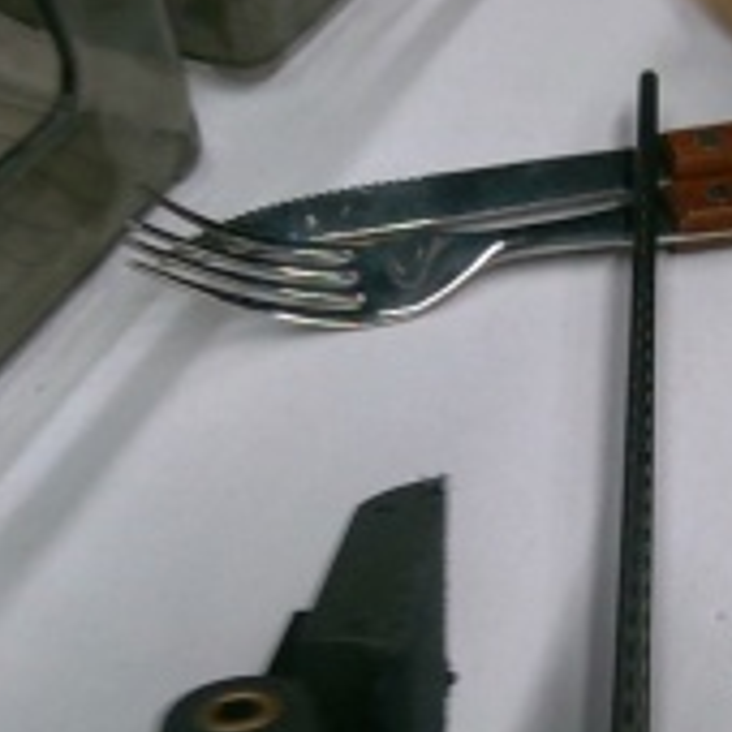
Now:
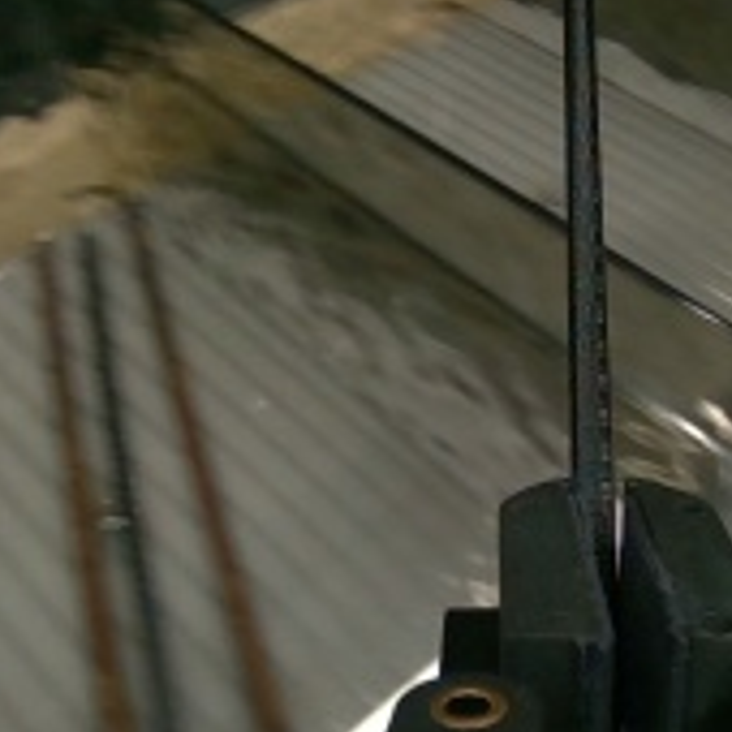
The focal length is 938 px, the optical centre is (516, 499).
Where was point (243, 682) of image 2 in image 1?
out of view
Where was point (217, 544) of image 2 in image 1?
out of view
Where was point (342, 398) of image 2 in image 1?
out of view
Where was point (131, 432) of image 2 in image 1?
out of view
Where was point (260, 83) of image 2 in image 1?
out of view
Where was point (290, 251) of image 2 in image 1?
out of view
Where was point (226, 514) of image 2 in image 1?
out of view
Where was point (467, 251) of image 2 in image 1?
out of view
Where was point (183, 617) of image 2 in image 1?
out of view
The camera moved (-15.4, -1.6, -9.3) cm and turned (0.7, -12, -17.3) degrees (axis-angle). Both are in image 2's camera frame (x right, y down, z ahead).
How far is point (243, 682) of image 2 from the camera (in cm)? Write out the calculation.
Match in image 1: out of view, so can't triangulate
Depth ≈ 22.3 cm
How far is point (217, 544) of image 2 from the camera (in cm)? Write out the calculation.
Match in image 1: out of view, so can't triangulate
Depth ≈ 24.3 cm
